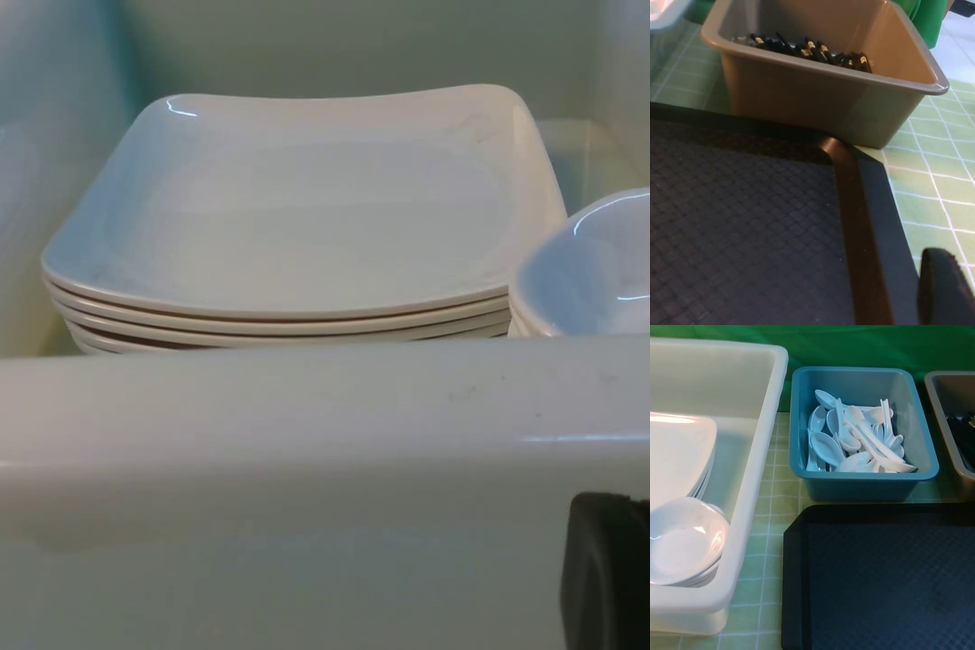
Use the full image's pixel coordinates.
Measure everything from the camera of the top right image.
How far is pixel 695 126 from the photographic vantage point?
1.251ft

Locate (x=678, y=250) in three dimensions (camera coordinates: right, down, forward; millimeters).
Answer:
(-85, 56, 266)

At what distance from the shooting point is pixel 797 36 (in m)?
0.61

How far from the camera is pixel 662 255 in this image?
0.26m

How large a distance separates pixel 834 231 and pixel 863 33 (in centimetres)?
38.7

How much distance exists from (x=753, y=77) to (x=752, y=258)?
0.539 feet

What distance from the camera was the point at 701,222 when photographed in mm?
289

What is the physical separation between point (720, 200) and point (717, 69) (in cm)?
24.7

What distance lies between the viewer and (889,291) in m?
0.24

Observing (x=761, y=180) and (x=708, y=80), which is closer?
(x=761, y=180)

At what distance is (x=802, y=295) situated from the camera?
0.839ft

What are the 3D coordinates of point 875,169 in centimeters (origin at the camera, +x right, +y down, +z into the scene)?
(5.4, 0.6, 35.0)

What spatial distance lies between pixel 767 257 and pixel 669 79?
276 millimetres

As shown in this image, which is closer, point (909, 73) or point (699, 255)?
point (699, 255)

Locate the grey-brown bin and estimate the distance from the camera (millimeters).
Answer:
(821,103), 383 millimeters

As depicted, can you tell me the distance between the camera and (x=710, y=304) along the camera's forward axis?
0.24 m

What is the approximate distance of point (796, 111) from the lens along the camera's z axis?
393mm

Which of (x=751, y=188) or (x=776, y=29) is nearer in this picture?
(x=751, y=188)
